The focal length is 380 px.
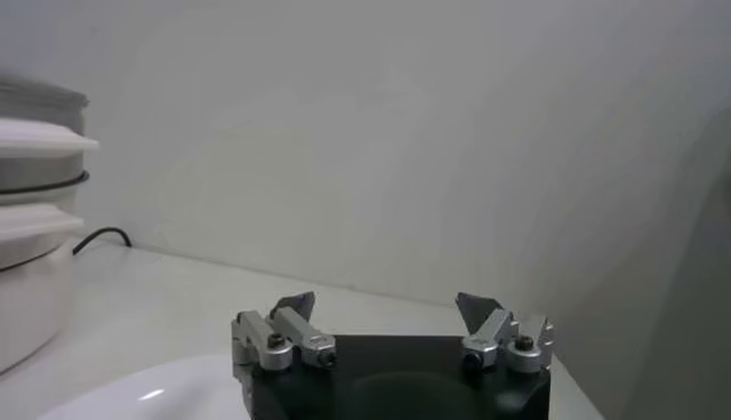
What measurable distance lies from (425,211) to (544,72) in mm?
248

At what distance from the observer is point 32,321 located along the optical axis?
30.7 cm

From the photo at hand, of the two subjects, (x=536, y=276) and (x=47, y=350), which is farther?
(x=536, y=276)

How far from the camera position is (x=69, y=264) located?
14.04 inches

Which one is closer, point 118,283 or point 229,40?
point 118,283

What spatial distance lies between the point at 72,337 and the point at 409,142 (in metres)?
0.444

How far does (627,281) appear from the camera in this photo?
0.534 meters

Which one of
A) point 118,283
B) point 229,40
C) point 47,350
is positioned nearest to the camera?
point 47,350

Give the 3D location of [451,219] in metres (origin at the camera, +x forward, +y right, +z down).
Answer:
(0.546, 0.119, 0.012)

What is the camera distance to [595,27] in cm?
48.9

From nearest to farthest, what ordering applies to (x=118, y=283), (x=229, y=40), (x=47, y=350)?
(x=47, y=350), (x=118, y=283), (x=229, y=40)

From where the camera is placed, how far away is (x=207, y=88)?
0.553 meters

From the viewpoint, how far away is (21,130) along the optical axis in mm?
241

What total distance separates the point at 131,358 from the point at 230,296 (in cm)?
16.0

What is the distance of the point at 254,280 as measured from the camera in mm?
556

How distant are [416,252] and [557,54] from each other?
13.14 inches

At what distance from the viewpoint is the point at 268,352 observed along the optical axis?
5.29 inches

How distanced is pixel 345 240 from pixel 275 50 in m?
0.293

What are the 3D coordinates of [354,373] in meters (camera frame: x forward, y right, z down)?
(0.134, -0.005, 0.058)

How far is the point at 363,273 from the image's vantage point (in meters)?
0.574

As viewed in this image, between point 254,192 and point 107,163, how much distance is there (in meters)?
0.243

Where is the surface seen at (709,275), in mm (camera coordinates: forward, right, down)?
(518, 475, 89)

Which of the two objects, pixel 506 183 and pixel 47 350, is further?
pixel 506 183
